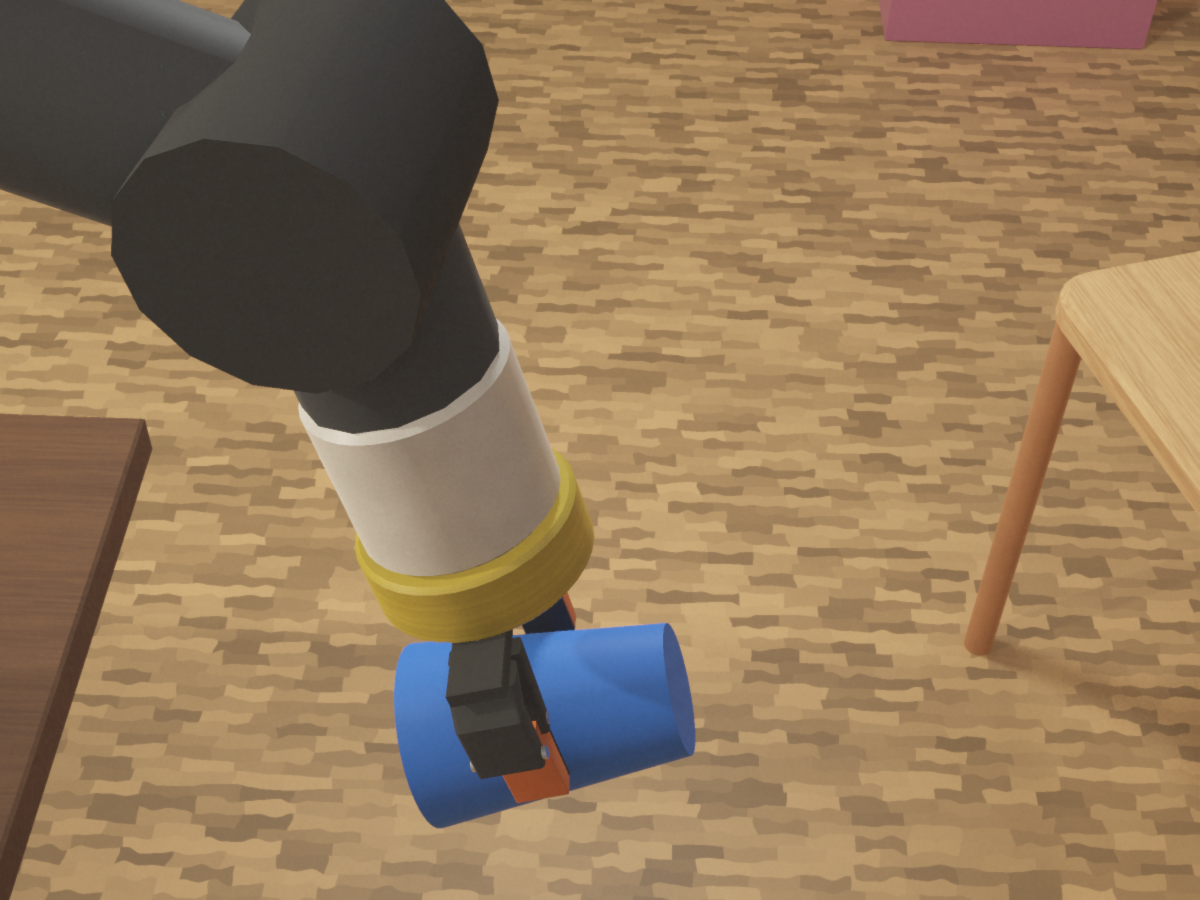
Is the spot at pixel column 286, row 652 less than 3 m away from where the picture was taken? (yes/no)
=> yes
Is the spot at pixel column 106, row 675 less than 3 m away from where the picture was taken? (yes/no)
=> yes
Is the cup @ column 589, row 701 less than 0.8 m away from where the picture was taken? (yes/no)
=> yes
